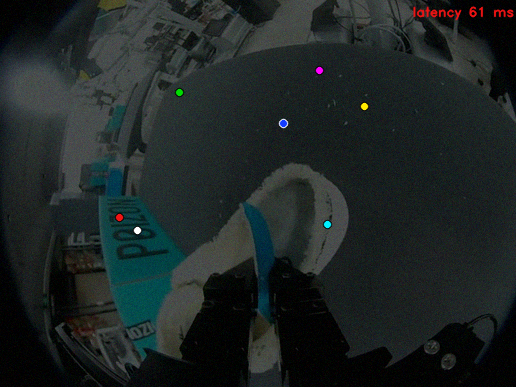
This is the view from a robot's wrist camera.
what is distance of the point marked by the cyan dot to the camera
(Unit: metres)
0.102 meters
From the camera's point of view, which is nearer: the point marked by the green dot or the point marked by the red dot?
the point marked by the red dot
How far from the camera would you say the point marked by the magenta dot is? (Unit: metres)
0.152 meters
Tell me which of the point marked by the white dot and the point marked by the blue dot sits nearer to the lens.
the point marked by the blue dot
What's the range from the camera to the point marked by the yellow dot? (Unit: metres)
0.125 meters
